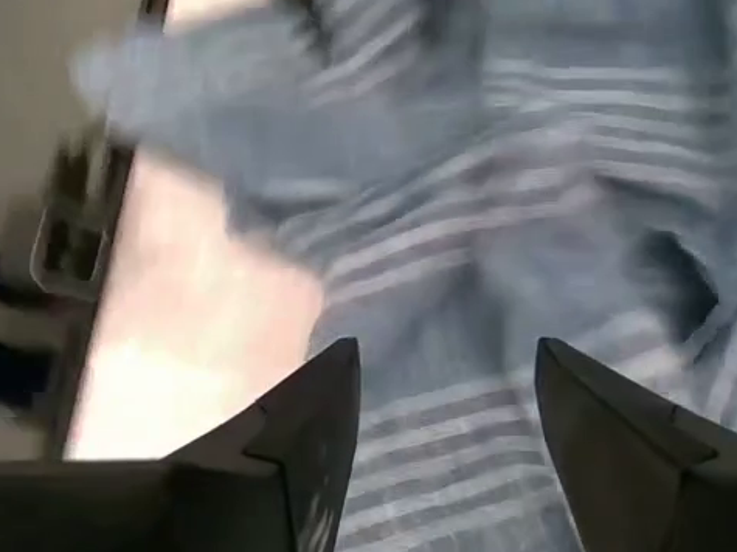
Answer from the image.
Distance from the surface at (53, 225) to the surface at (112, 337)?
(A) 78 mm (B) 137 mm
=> A
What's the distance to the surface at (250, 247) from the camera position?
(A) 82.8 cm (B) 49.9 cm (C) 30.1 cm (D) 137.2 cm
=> C
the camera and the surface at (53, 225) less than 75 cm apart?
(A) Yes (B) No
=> A
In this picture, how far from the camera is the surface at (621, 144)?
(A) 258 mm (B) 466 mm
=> A
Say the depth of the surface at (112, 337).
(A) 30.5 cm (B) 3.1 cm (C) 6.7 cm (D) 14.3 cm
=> A
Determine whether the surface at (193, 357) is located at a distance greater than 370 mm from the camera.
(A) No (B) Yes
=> A
